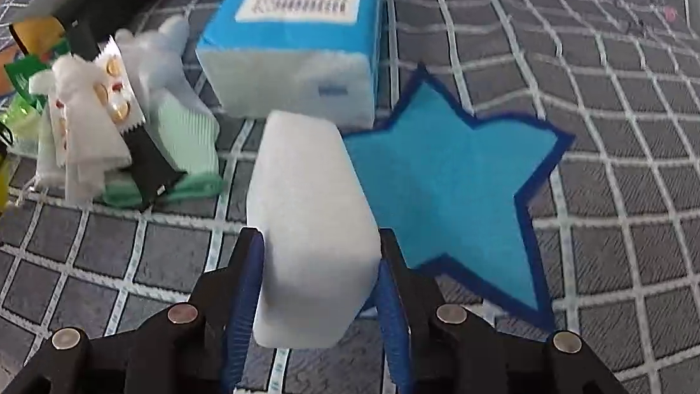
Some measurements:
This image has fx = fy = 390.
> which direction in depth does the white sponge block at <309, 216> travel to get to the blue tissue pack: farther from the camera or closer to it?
farther
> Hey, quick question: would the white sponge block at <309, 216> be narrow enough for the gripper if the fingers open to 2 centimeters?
no
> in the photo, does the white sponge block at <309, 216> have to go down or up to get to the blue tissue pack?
up
